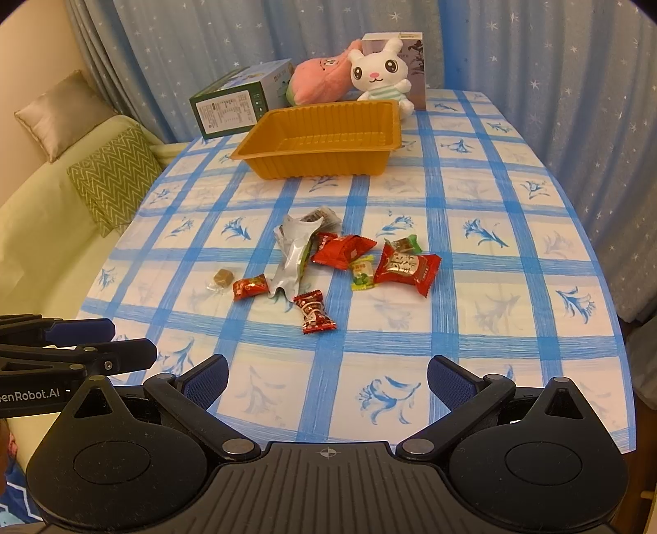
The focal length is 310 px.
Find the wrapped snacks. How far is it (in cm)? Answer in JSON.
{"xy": [325, 259], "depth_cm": 36.0}
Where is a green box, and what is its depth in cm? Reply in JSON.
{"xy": [233, 109], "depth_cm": 62.5}
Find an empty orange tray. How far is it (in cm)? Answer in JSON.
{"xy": [324, 158], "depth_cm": 44.5}
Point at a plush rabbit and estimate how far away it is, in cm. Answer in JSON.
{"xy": [379, 71], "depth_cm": 50.1}
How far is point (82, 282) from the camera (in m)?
1.02
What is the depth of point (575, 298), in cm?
28.0
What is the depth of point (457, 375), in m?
0.10
